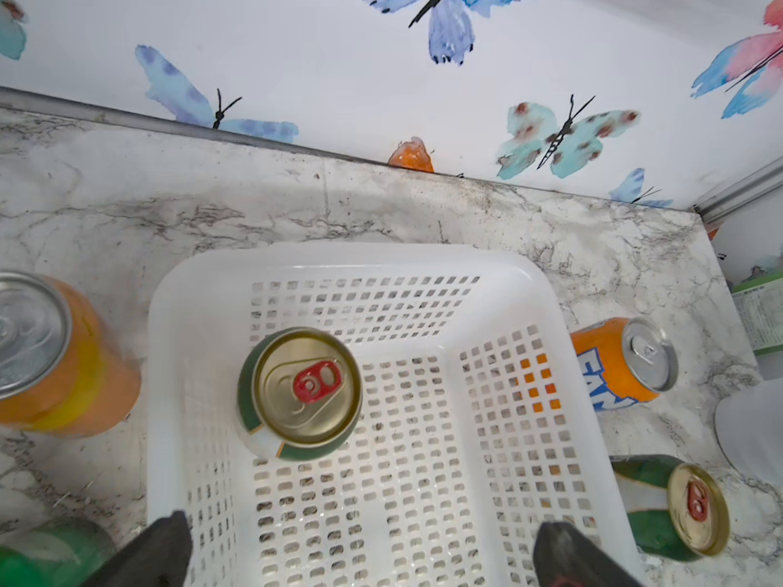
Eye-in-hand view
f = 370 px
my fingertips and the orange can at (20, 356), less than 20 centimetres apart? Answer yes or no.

yes

